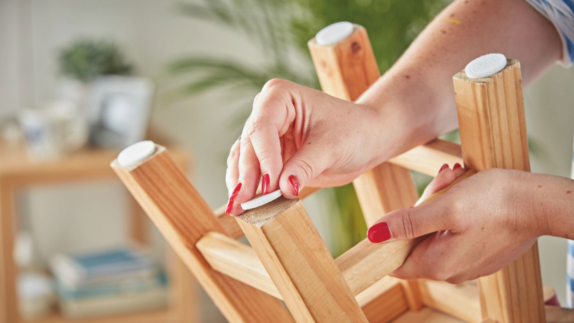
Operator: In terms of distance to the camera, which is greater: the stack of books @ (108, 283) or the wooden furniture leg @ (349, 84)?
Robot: the stack of books
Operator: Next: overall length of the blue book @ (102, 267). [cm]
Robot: 22.0 cm
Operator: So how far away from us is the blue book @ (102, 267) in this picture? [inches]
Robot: 78.1 in
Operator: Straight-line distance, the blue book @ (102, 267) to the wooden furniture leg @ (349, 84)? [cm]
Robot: 117.2 cm
